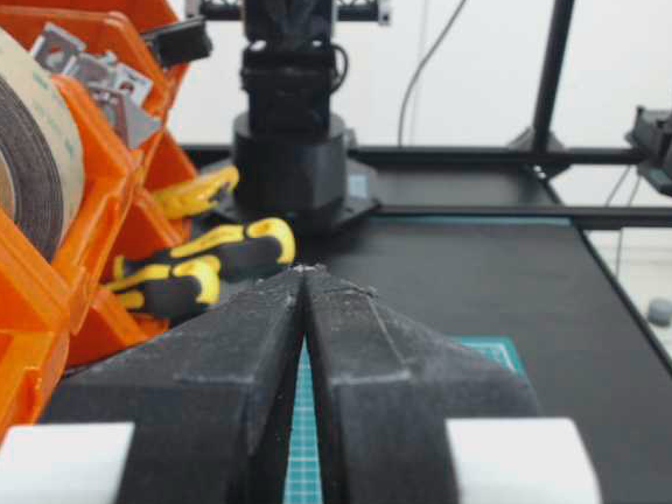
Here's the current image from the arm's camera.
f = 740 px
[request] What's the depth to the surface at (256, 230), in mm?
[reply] about 401 millimetres
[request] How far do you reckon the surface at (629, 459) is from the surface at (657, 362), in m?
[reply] about 0.116 metres
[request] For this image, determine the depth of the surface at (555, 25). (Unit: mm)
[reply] about 788 millimetres
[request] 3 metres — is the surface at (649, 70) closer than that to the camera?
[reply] yep
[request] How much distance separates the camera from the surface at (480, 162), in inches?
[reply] about 34.1 inches
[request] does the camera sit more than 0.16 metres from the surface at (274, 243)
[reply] yep
